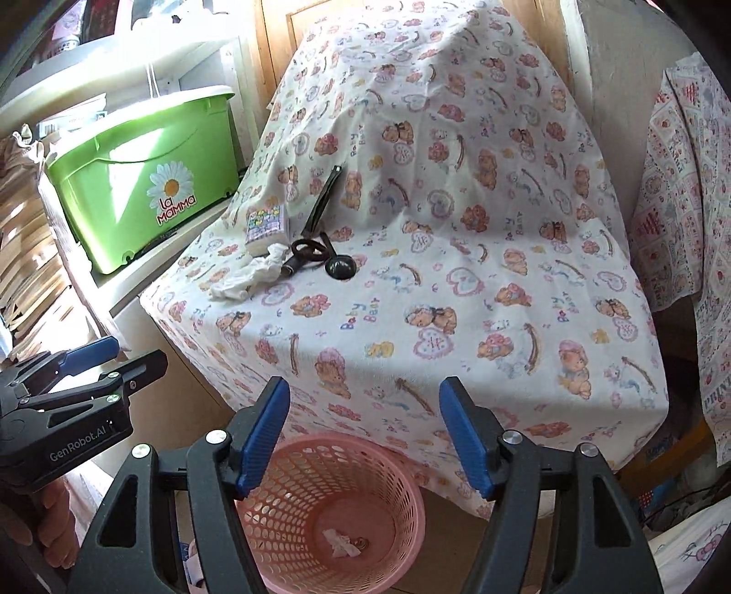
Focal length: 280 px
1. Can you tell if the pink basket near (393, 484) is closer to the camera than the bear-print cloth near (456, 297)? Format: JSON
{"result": false}
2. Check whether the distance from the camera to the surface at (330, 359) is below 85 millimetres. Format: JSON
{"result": false}
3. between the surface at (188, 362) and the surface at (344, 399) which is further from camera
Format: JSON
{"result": "surface at (188, 362)"}
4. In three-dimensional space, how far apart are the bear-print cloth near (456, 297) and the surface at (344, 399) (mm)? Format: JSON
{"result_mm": 119}
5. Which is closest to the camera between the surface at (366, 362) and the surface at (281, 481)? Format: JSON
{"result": "surface at (366, 362)"}
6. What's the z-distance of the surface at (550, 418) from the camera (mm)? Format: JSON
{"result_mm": 136}
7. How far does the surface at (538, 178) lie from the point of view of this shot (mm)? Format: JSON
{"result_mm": 265}
